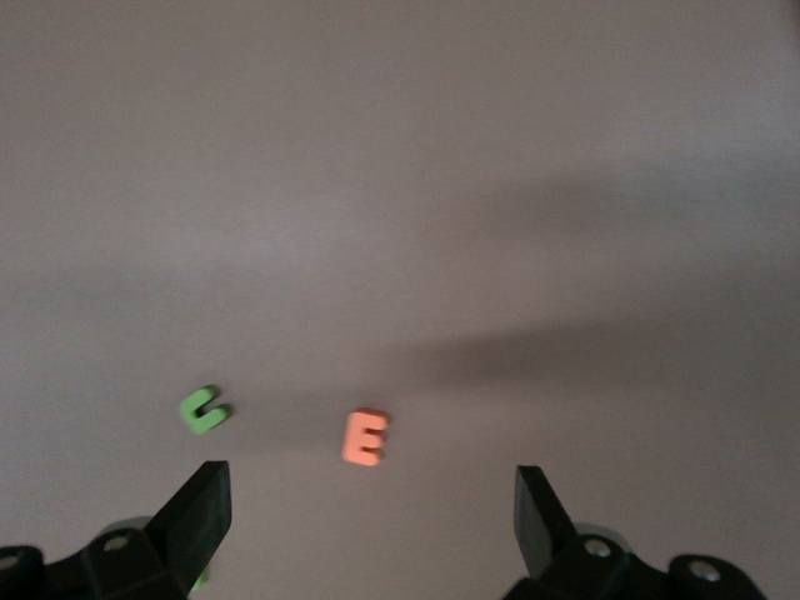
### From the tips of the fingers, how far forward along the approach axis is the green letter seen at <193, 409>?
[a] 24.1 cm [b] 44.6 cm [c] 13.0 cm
c

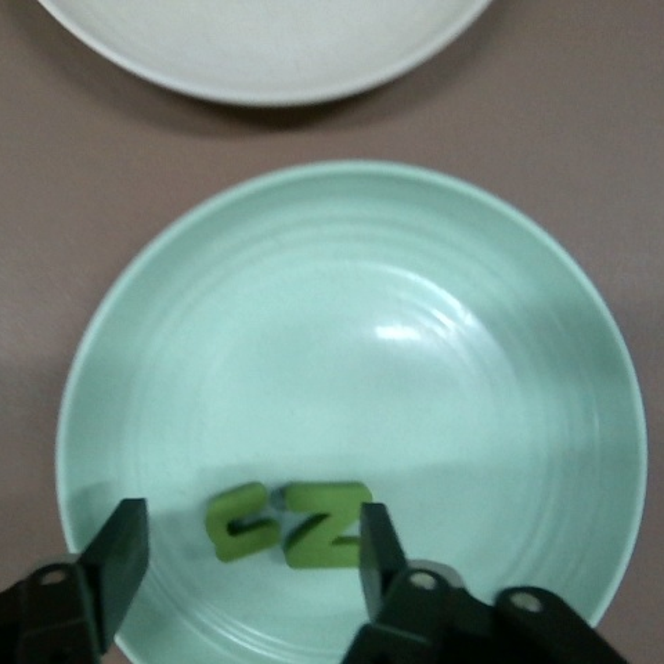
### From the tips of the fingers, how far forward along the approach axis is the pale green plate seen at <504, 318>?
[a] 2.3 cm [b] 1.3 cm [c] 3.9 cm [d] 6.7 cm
c

